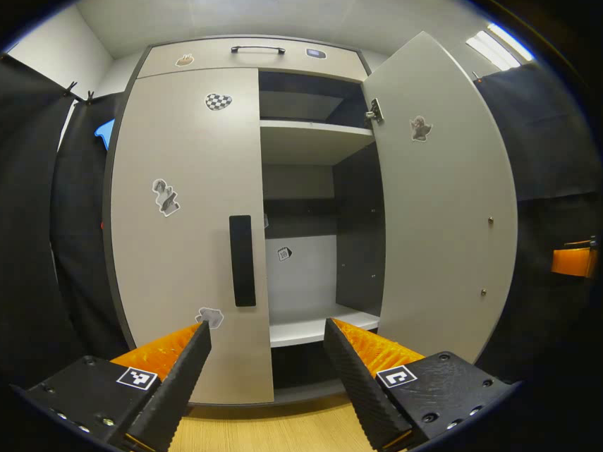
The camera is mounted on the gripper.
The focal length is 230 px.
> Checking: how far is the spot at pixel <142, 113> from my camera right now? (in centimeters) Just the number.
27.2
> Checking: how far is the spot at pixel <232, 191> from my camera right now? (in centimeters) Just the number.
32.3
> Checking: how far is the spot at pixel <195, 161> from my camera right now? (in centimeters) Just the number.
30.4
